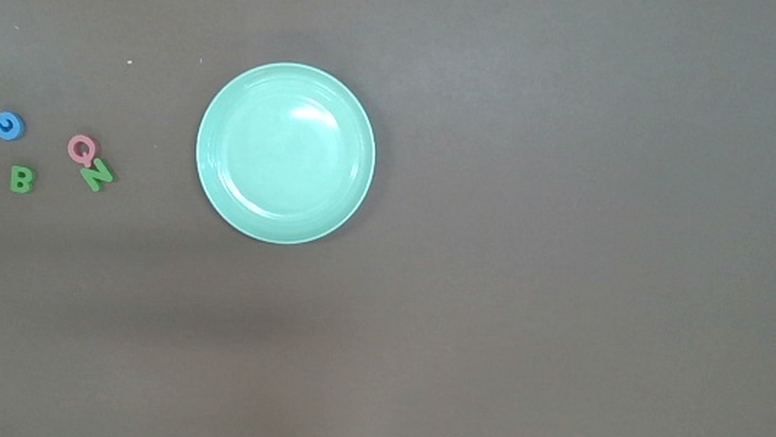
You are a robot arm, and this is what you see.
Q1. depth of the mint green plate at pixel (x=283, y=146)
A1. 635 millimeters

Q2. the mint green plate at pixel (x=283, y=146) how wide
A2. 197 millimeters

